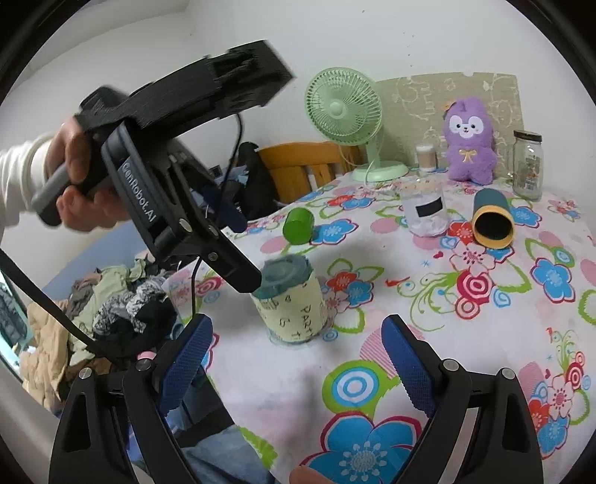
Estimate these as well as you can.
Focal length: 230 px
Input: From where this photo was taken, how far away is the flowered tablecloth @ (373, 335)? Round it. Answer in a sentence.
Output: It's about 0.20 metres away.
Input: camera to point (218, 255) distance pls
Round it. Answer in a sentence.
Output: It's roughly 0.12 metres from the lens.
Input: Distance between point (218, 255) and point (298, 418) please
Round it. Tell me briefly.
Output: Best guess: 0.14 metres.
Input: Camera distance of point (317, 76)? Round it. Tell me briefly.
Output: About 0.46 metres from the camera.
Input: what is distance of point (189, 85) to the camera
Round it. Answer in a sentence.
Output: It's roughly 0.08 metres from the lens.
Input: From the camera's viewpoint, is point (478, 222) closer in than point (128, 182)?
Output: No
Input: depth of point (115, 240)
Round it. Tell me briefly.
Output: Roughly 1.10 metres.
